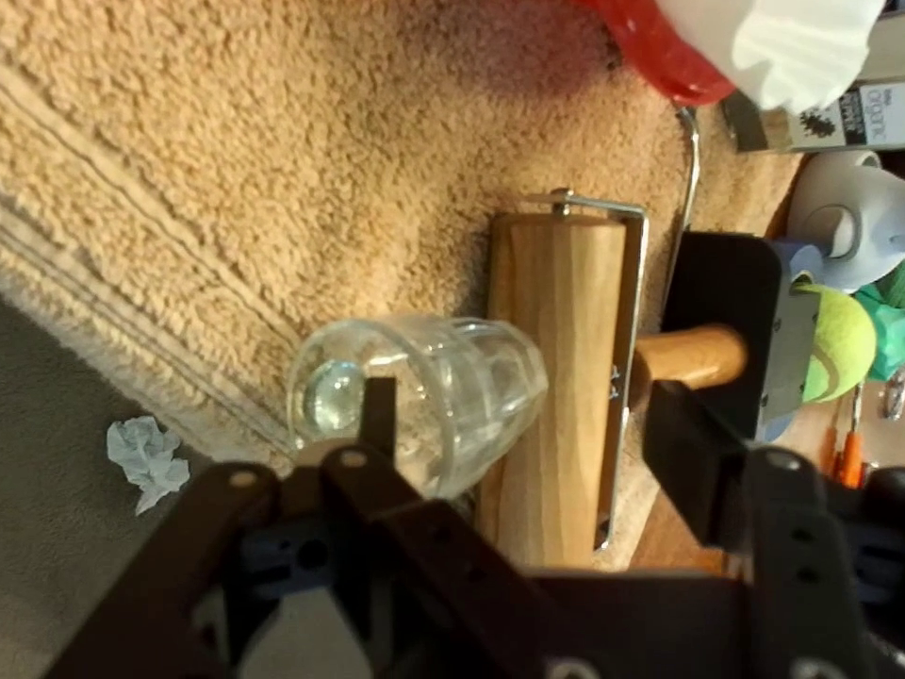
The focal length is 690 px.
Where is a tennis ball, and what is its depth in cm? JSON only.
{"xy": [836, 344], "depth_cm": 34.6}
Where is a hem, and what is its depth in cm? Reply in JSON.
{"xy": [69, 292], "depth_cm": 14.5}
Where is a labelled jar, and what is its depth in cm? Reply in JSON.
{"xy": [880, 103], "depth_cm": 27.9}
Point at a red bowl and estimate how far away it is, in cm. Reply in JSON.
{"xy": [658, 53], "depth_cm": 18.7}
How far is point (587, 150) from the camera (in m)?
0.252
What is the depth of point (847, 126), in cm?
29.5
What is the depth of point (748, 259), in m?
0.285
